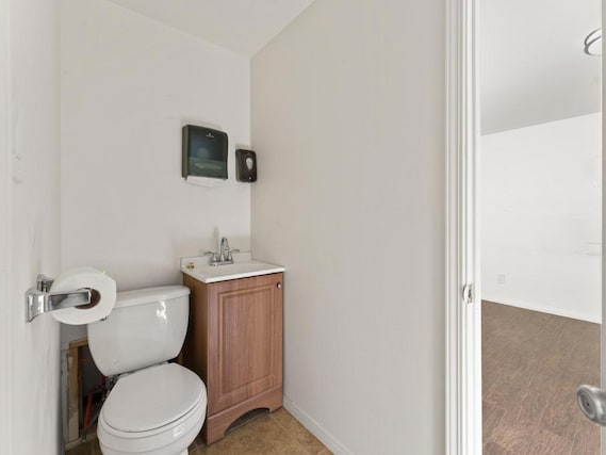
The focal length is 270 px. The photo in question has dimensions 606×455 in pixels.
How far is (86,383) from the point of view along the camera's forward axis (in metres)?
1.58

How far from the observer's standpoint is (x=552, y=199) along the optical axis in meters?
3.34

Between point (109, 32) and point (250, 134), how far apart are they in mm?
1009

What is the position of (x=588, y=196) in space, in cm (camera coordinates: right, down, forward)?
(321, -35, 308)

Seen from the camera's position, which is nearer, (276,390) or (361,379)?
(361,379)

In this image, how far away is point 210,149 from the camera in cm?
186

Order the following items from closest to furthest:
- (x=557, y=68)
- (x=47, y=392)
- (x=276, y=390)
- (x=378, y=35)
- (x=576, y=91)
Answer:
(x=47, y=392), (x=378, y=35), (x=276, y=390), (x=557, y=68), (x=576, y=91)

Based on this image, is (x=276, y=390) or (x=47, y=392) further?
(x=276, y=390)

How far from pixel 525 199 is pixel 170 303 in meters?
4.27

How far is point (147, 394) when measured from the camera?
3.97ft

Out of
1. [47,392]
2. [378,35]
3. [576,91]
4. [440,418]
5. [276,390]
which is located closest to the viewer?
[47,392]

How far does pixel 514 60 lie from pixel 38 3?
8.70 feet

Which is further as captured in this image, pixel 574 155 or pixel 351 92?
pixel 574 155

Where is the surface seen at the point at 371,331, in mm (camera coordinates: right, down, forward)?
(318, 488, 1271)

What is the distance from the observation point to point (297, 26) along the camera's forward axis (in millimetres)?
1659

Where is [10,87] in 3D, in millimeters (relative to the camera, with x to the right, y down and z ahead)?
(-392, -187, 355)

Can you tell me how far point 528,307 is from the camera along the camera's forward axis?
3612 millimetres

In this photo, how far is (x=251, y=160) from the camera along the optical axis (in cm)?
203

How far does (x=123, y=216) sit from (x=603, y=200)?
6.49 ft

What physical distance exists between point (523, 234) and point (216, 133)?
4011 millimetres

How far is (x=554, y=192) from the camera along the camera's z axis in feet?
10.9

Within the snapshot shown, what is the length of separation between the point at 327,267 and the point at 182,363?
114 cm

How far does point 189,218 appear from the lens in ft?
6.09
